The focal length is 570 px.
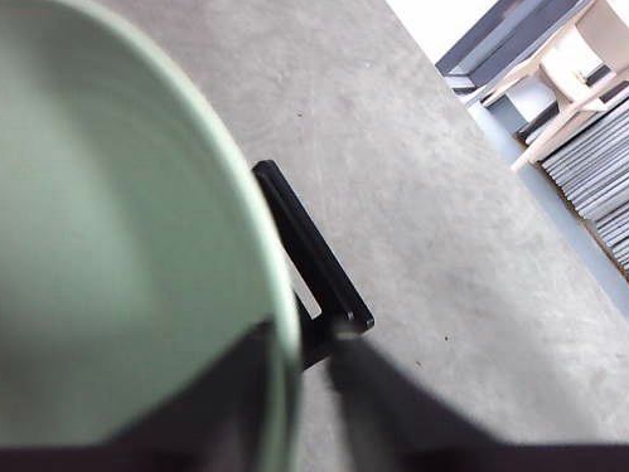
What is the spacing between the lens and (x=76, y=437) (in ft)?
0.52

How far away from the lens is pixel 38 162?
15.6 cm

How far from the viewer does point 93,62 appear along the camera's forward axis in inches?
5.76

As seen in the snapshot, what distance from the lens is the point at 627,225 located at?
2932mm

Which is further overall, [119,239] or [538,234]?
[538,234]

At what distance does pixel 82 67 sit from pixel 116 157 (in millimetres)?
25

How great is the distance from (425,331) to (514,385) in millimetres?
108

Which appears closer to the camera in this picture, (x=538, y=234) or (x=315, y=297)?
(x=315, y=297)

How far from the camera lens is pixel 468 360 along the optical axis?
500mm

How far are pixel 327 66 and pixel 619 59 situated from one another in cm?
232.3

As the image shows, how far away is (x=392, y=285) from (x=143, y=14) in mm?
312

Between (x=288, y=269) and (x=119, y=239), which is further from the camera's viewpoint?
(x=288, y=269)

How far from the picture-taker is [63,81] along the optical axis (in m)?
0.15

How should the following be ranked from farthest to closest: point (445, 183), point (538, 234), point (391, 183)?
point (538, 234)
point (445, 183)
point (391, 183)

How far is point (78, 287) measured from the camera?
0.16 metres

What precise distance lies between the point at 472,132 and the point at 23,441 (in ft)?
2.35

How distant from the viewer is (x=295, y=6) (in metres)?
0.66

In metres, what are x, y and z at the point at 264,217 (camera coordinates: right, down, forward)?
(-0.013, -0.005, 0.143)

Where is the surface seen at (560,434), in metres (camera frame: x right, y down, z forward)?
(0.220, 0.179, 0.525)

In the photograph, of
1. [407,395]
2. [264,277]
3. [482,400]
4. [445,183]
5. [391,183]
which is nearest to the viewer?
[407,395]

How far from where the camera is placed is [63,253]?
0.16 metres

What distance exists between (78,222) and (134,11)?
377mm

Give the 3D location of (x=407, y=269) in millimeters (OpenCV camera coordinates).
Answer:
(84, 31, 517)
